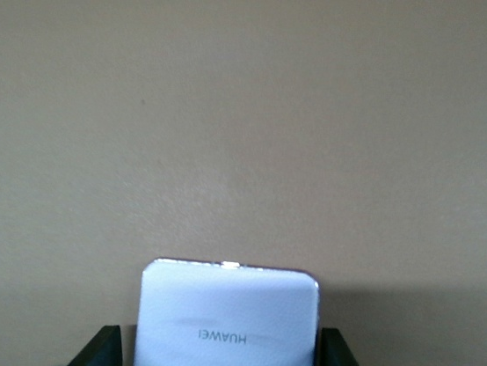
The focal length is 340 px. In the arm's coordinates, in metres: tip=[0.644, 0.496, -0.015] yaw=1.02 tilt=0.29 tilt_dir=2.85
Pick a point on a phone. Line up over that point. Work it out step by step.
Phone: pixel (226, 332)
Where the gripper would land: (225, 336)
Offset right in the image ≈ 0.004 m
Offset up in the image ≈ 0.006 m
Image right, in the arm's axes = (cos(yaw), sin(yaw)) = (cos(1.02), sin(1.02)) = (0.523, 0.852)
Image up, in the arm's axes = (-sin(yaw), cos(yaw)) = (-0.852, 0.523)
Move = offset right * image right + offset up * image up = 0.004 * (0.523, 0.852) + 0.006 * (-0.852, 0.523) = (-0.003, 0.007) m
Goal = tip + move = (0.644, 0.496) + (-0.003, 0.007) = (0.641, 0.503) m
Length of the move = sqrt((-0.003)^2 + 0.007^2) = 0.008 m
Lined up before moving (within 0.02 m)? 0.008 < 0.02, so yes
